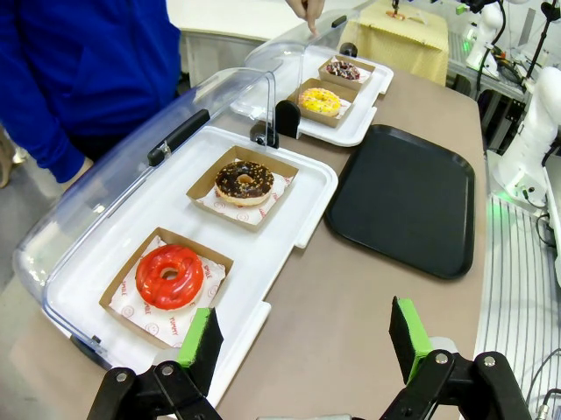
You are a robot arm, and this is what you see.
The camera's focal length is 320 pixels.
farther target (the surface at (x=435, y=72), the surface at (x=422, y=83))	The surface at (x=435, y=72)
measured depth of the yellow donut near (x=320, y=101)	0.686 metres
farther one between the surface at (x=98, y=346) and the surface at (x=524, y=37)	The surface at (x=524, y=37)
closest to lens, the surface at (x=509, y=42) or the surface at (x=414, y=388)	The surface at (x=414, y=388)
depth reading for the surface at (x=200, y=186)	0.506 metres
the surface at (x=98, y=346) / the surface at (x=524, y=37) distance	2.526 metres
